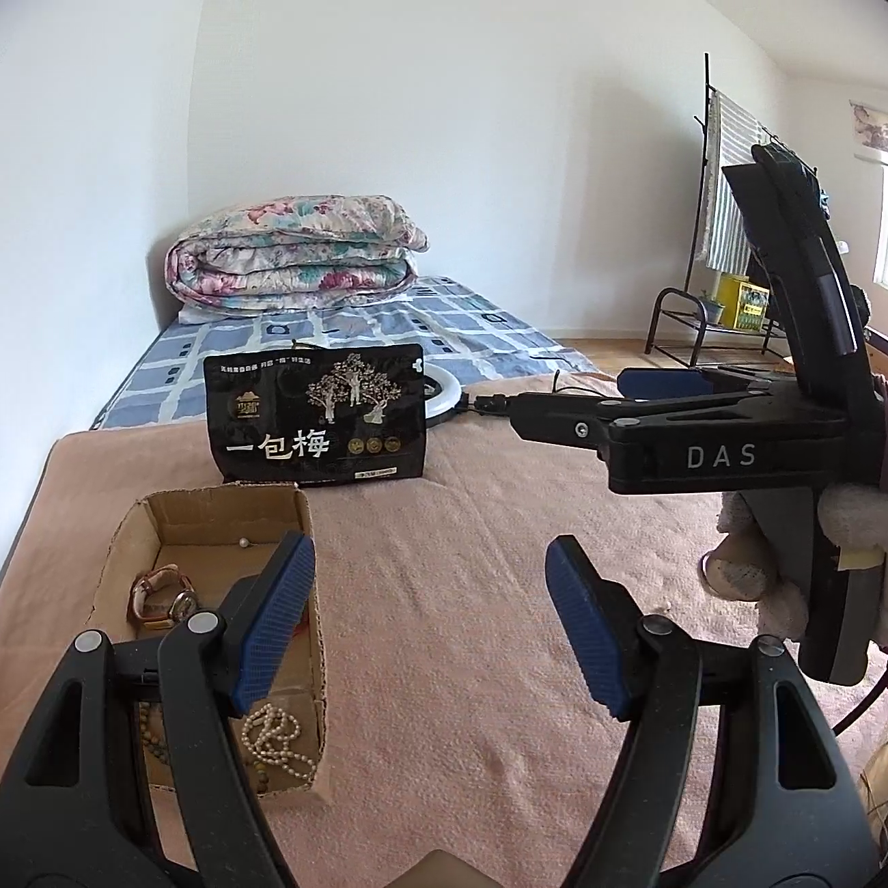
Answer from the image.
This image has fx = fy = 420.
Along the viewing direction, how far away is the cardboard box seen at column 195, row 531? -> The distance between the lens and the cardboard box seen at column 195, row 531 is 35.2cm.
I'm curious how wide the black snack bag is. -> The width of the black snack bag is 14.5cm.
Calculate the distance from the cardboard box seen at column 195, row 531 to the watch seen at column 145, row 615. -> Straight-line distance, the cardboard box seen at column 195, row 531 to the watch seen at column 145, row 615: 10.0cm.
How far off is the watch from whoever took this picture? -> Relative to the camera, the watch sits at a depth of 27.3cm.
